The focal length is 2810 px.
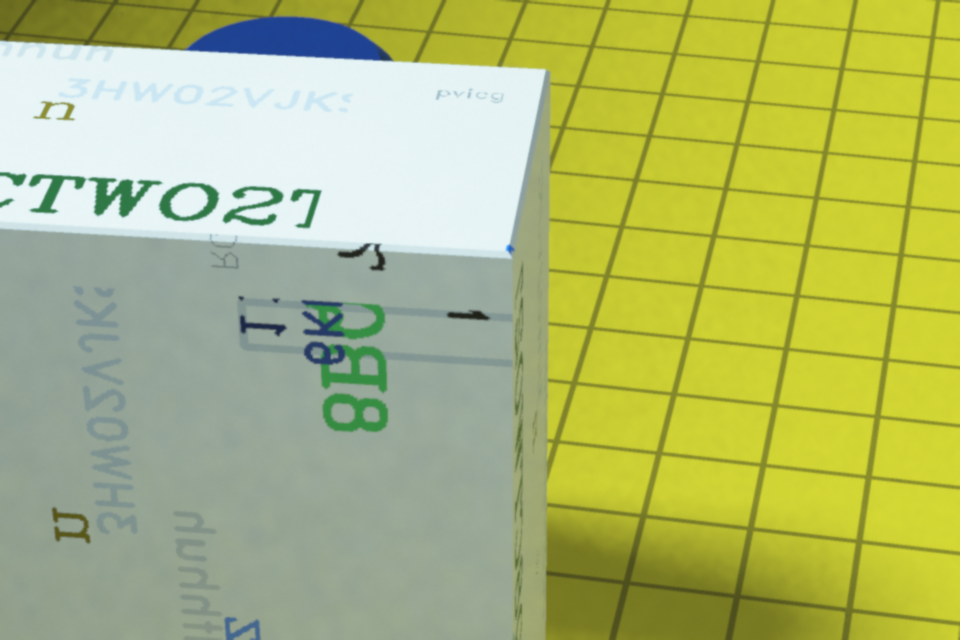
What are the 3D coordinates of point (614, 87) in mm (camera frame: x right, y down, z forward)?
(43, -74, 895)

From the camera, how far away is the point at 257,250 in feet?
1.424

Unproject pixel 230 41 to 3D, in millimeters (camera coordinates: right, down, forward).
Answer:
(-57, -63, 638)

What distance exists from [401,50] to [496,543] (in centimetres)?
47.4

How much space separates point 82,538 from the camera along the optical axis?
47.0 cm

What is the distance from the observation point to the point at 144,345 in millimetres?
447

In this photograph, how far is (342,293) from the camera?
1.432ft

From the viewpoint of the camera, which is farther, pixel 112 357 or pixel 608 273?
pixel 608 273

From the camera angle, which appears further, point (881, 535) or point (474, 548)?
point (881, 535)

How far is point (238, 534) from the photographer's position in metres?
0.466

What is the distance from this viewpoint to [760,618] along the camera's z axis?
676 millimetres

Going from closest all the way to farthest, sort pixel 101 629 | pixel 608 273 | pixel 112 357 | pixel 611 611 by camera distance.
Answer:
1. pixel 112 357
2. pixel 101 629
3. pixel 611 611
4. pixel 608 273

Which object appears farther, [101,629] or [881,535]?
[881,535]

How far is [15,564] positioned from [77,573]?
11 mm

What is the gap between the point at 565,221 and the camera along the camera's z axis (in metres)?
0.828

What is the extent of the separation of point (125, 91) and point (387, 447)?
77 millimetres

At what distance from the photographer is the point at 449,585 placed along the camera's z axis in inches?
18.36

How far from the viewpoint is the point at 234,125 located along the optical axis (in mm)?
462

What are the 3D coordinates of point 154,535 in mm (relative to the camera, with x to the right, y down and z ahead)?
(-54, 36, 468)

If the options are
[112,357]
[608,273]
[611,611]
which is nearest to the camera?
[112,357]

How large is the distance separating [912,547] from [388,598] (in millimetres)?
260

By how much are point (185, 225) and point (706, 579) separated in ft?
0.927

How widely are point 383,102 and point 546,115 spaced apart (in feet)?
0.093
